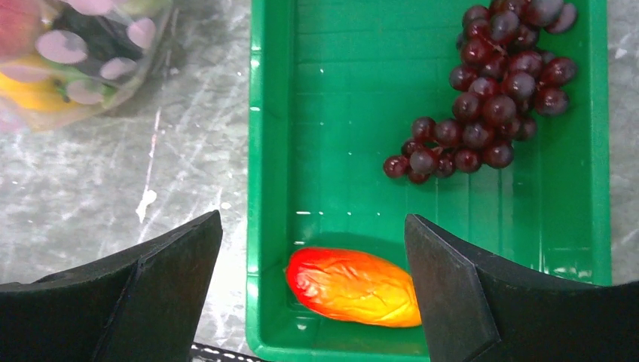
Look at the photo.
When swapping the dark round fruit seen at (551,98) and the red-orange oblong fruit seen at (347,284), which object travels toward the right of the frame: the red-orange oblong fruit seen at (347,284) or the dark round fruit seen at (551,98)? the red-orange oblong fruit
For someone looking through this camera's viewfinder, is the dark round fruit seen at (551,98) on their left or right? right
